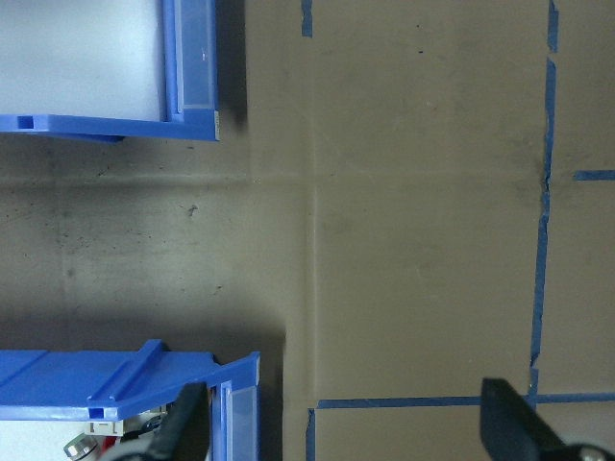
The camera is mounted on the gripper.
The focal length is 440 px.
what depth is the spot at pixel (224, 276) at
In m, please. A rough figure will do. 0.45 metres.
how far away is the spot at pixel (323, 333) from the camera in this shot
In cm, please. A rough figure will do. 46 centimetres, roughly.
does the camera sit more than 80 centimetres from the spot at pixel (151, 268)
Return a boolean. false
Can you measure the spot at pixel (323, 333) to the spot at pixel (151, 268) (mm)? Around 187 millimetres.
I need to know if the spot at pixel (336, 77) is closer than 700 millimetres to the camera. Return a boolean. true
